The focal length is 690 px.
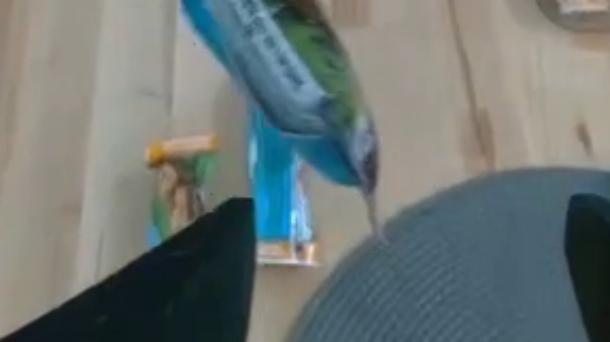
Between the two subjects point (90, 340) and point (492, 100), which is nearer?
point (90, 340)

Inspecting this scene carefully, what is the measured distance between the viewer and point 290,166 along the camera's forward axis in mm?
389

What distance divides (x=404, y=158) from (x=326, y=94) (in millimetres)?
262

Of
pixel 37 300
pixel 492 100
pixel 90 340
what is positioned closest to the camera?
pixel 90 340

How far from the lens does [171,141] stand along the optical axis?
0.395 m

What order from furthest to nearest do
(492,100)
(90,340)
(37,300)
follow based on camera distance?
(492,100)
(37,300)
(90,340)

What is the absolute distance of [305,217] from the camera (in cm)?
38.7

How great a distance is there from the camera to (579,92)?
446 millimetres

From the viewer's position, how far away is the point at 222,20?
0.608 ft

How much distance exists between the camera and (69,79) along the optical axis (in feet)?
1.412

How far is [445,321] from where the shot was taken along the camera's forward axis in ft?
1.243

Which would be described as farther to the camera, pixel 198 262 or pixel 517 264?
pixel 517 264

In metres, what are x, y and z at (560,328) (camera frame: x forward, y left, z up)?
(0.380, -0.142, -0.087)

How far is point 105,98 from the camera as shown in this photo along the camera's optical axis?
426 mm

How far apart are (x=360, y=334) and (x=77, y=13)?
268mm

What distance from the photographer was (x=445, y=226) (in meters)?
0.402

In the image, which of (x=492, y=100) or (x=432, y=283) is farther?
(x=492, y=100)

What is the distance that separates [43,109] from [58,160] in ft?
0.118

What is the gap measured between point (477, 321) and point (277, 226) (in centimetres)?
12.1

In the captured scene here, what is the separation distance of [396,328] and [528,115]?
0.537ft

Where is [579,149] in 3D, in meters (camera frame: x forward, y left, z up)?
(0.428, -0.175, 0.013)

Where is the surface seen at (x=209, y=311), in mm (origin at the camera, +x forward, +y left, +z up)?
(86, 11, -17)

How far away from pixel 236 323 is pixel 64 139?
0.344 m
